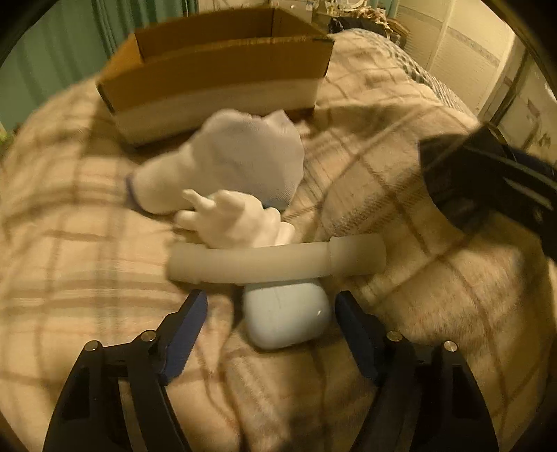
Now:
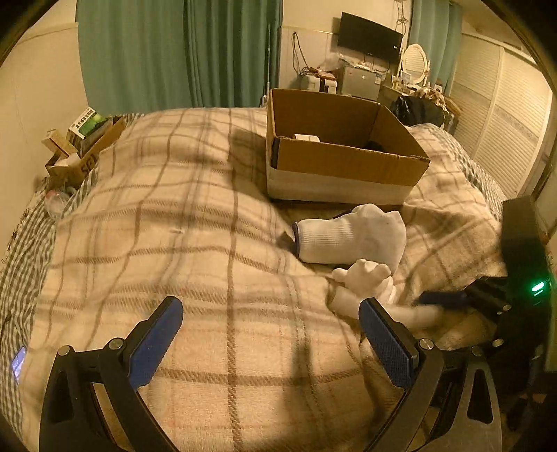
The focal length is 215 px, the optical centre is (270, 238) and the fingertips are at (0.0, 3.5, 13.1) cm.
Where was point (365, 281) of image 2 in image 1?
[209, 224]
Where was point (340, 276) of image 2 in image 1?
[189, 223]
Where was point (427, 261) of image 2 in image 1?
[348, 172]
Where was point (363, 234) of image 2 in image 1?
[211, 157]
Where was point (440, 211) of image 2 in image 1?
[365, 105]
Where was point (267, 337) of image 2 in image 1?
[65, 336]
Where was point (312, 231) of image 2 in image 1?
[144, 176]
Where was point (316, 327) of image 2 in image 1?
[136, 311]
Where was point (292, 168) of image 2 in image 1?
[131, 106]
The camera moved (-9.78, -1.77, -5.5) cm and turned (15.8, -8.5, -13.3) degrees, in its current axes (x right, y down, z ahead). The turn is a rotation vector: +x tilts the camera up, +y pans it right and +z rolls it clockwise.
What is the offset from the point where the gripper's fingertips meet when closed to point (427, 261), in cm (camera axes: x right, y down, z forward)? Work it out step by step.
Match in image 1: (348, 172)
Lens distortion: too large to triangulate
Depth by eye ~ 19.7 cm
Right of the camera ~ 18.1 cm
Down from the camera ~ 2.7 cm
Offset = (right, down, depth) - fingertips = (18.1, 2.7, 19.7) - (0.0, 3.5, 13.1) = (18.1, -0.8, 6.6) cm
Between the fingers? no
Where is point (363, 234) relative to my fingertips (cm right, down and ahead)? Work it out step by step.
Match in image 1: (211, 157)
Lens distortion: too large to triangulate
Depth by eye ~ 19.2 cm
Right of the camera ~ 9.0 cm
Down from the camera ~ -0.3 cm
Offset = (right, down, depth) - fingertips = (9.0, -0.3, 19.2) - (0.0, 3.5, 13.1) = (9.0, -3.8, 6.1) cm
Between the fingers? no
